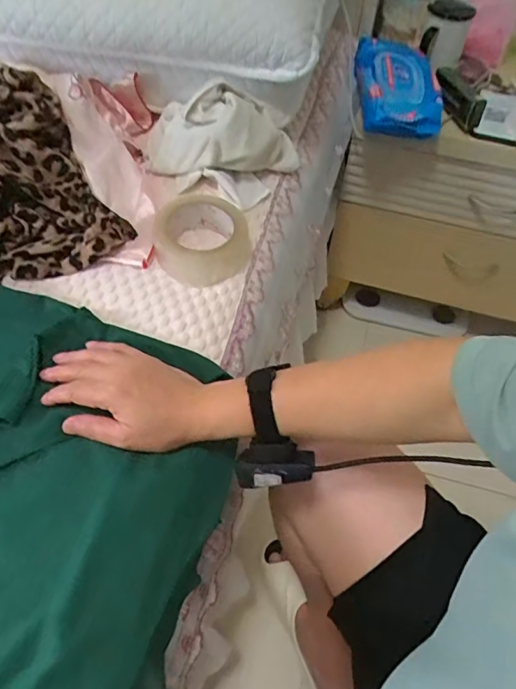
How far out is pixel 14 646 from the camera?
36.7 cm

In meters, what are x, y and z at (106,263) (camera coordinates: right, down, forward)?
(-0.176, -0.093, 0.583)

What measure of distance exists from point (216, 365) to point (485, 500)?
322 mm

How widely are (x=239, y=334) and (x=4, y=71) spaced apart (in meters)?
0.432

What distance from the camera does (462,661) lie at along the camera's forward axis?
284mm

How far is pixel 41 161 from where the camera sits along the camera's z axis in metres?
0.605

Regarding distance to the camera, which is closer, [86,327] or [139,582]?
[139,582]

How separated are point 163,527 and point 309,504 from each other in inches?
6.30

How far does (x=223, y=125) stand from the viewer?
622 millimetres

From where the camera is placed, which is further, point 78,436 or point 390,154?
point 390,154

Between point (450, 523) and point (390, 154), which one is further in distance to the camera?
point (390, 154)

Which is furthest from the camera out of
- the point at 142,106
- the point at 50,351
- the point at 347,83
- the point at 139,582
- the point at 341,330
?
the point at 341,330

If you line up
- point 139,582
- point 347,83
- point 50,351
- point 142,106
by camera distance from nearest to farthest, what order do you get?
1. point 139,582
2. point 50,351
3. point 142,106
4. point 347,83

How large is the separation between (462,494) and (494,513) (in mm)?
35

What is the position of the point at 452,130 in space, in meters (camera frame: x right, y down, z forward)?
(0.285, -0.313, 0.737)

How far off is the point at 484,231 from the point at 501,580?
2.353 ft

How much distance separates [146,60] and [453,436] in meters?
0.604

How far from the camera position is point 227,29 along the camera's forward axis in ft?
2.057

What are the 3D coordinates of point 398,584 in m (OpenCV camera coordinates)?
(0.156, 0.267, 0.560)

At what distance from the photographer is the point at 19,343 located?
50.7 centimetres

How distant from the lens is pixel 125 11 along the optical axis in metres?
0.623

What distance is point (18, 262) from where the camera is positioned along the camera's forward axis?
1.838 feet

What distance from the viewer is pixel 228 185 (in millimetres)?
648
